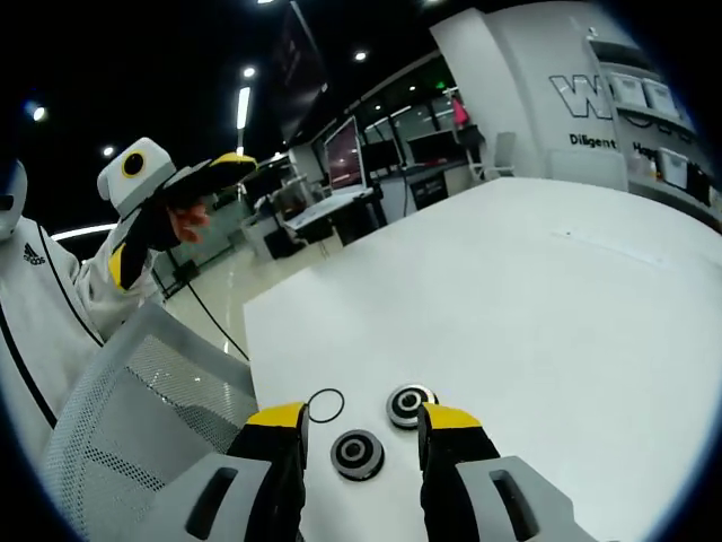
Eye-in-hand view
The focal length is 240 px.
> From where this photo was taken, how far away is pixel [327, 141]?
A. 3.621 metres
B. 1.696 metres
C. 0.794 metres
C
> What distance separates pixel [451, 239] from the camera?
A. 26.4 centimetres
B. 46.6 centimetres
B
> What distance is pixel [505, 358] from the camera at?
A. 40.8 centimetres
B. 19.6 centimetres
B
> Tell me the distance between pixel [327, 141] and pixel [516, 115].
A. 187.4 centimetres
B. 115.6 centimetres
A
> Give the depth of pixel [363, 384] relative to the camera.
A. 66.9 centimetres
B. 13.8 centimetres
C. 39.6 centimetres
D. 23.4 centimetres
D
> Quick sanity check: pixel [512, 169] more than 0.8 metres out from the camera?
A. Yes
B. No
A
